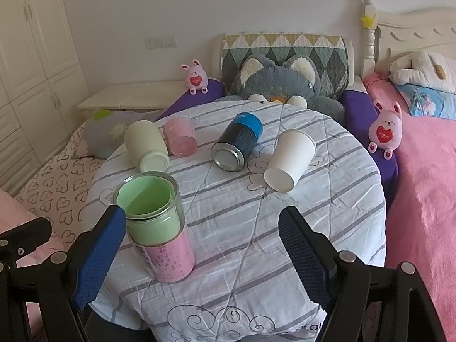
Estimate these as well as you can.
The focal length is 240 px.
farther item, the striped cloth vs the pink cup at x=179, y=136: The pink cup.
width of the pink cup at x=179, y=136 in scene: 0.059 metres.
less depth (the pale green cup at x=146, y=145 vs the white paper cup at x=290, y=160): The white paper cup.
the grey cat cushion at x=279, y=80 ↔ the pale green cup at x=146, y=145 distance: 0.779 metres.
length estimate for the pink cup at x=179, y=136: 0.085 metres.
